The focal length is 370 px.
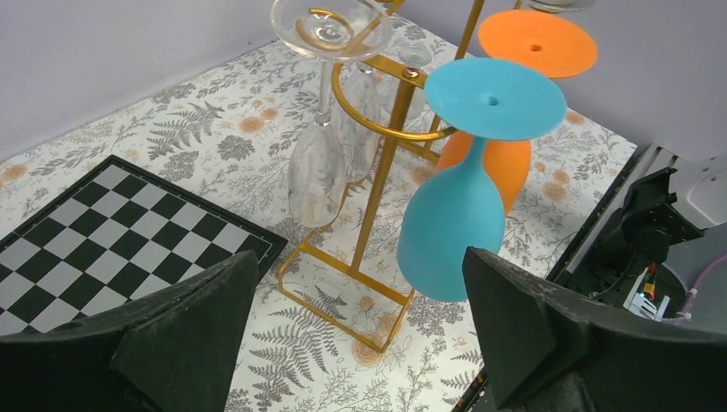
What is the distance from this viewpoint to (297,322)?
45.6cm

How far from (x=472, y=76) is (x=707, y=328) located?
0.54 metres

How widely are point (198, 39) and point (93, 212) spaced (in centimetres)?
38.7

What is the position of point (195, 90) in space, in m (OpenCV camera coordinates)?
(-0.319, -0.224, 0.689)

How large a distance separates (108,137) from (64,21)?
17.2 cm

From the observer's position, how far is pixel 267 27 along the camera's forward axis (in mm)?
796

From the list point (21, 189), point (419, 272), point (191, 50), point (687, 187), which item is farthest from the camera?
point (191, 50)

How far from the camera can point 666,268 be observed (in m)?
0.54

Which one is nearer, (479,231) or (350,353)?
(479,231)

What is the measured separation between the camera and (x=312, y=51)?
20.2 cm

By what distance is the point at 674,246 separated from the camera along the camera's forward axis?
56.4 centimetres

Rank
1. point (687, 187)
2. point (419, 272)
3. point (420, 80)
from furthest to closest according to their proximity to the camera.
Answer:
point (687, 187) → point (419, 272) → point (420, 80)

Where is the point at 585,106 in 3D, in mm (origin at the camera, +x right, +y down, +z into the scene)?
(450, -210, 744)

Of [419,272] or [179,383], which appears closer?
[179,383]

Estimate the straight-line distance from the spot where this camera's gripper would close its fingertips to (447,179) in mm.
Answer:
123

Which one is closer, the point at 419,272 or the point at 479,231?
the point at 479,231

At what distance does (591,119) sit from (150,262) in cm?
82.6

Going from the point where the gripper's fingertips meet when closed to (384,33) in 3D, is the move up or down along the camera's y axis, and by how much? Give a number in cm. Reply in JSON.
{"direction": "up", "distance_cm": 12.5}

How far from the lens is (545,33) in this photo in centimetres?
24.5

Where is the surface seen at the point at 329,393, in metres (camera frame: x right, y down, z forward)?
(-0.040, 0.206, 0.413)

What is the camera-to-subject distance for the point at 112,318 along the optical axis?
3.01 inches

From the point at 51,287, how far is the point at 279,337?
10.97 inches

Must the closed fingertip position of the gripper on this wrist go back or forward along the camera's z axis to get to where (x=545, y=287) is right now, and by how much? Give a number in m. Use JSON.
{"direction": "back", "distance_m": 0.051}

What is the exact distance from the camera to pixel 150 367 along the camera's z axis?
76 millimetres

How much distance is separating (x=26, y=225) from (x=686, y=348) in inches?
25.59

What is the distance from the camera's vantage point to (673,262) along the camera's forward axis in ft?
1.80

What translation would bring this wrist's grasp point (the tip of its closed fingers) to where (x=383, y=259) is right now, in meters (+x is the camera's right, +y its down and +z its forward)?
(0.028, 0.050, 0.366)
